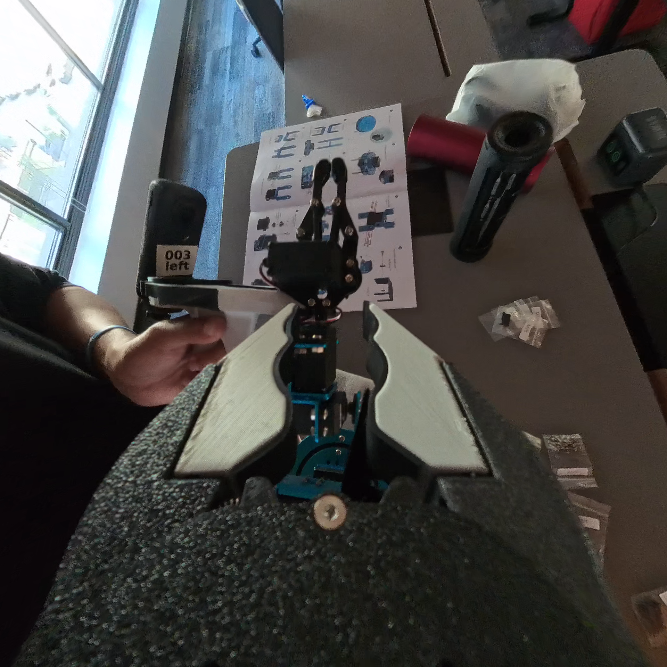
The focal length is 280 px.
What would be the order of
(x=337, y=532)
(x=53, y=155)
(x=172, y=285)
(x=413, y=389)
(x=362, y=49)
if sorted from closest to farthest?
(x=337, y=532) → (x=413, y=389) → (x=172, y=285) → (x=362, y=49) → (x=53, y=155)

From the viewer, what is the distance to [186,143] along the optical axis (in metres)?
2.274

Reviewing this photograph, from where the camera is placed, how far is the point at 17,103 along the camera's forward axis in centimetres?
158.3

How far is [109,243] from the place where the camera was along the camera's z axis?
5.535ft

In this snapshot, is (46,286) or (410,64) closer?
(46,286)

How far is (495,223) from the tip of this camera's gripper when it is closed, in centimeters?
30.0

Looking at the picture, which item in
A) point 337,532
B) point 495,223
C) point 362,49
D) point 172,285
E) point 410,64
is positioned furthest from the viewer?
point 362,49

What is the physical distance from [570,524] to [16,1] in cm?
317.5

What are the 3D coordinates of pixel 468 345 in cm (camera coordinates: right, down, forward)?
(18.5, 1.6, 38.2)

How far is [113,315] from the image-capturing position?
340 millimetres

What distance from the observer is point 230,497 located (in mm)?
64

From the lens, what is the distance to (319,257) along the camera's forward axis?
16.0cm

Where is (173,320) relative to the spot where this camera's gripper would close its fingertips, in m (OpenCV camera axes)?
(-0.130, 0.004, 0.077)

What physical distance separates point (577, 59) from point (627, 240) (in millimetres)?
2374

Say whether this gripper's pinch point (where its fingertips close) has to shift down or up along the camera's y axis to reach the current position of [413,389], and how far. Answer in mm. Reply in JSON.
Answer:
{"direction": "down", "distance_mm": 32}

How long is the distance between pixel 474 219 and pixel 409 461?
35.7 cm

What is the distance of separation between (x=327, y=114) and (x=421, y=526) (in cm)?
127.7

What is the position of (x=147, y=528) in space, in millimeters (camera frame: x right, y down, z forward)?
(-35, 37, 53)

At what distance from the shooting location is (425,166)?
1.570 feet

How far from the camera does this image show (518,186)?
0.947 ft

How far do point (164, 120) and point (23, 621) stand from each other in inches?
120.98

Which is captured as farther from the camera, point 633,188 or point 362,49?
point 362,49

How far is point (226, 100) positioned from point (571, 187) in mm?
2863

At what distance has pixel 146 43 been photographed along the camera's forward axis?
2.252 metres

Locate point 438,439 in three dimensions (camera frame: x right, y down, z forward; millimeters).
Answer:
(26, 26, 69)

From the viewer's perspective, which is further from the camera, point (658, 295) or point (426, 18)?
point (426, 18)

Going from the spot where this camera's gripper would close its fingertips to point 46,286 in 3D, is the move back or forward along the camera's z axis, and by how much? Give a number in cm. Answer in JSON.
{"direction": "forward", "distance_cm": 19.6}
